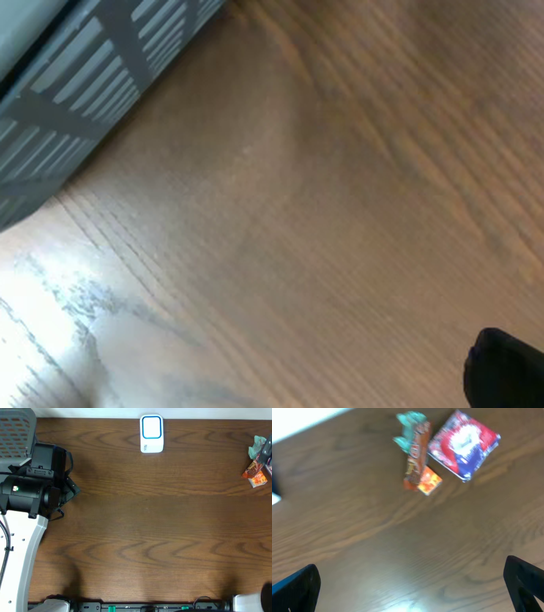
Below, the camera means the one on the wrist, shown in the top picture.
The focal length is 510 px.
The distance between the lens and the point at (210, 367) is 350 mm.
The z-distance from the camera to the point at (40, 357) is 335 mm.
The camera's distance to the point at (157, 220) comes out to 342 mm.
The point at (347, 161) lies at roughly 358 mm from the camera.
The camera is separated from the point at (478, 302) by 372 mm.
